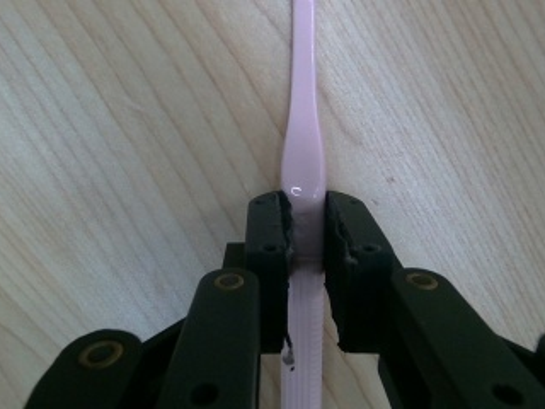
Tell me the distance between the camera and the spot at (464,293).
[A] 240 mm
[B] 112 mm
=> B
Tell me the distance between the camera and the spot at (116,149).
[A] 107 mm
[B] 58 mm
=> A
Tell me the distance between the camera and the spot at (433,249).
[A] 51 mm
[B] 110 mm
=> B
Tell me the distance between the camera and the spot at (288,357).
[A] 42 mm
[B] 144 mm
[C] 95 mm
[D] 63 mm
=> C
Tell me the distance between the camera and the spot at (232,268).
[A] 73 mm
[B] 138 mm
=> A
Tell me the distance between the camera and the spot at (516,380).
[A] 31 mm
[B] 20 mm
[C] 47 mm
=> C
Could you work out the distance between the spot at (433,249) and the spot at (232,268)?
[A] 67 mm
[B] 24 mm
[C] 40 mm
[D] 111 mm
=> A
